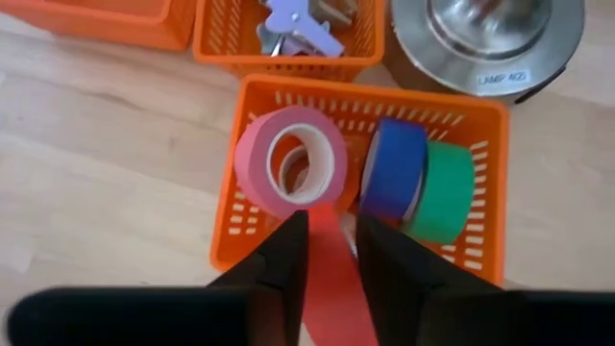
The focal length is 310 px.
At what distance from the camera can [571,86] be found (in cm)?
23.2

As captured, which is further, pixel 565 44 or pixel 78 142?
pixel 78 142

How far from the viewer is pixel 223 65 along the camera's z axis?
0.622 ft

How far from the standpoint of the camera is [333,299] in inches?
3.67

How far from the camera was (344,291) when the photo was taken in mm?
93

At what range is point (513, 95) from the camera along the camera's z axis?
20.2cm

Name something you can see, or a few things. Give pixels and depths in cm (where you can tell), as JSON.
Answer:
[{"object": "red roll", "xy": [331, 279], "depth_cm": 9.3}, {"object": "pink tape roll", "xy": [287, 164]}, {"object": "small orange basket", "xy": [480, 125], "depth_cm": 18.1}, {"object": "blue tape roll", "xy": [394, 173], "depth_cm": 16.9}, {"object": "green tape roll", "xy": [444, 190], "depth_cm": 16.4}]

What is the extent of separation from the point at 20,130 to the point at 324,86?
246 mm

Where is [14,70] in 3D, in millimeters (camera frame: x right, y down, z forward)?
(-237, -84, 252)

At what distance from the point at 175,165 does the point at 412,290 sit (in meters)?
0.211

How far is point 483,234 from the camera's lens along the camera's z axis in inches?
6.70

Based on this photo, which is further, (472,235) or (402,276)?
(472,235)

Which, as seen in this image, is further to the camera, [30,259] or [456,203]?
[30,259]

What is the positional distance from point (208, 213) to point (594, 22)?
1.077 feet

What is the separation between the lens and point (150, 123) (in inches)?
9.48

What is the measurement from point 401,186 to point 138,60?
22.6 centimetres

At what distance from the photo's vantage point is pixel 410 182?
0.167 meters

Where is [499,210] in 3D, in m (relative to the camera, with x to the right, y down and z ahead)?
(0.102, 0.020, 0.163)
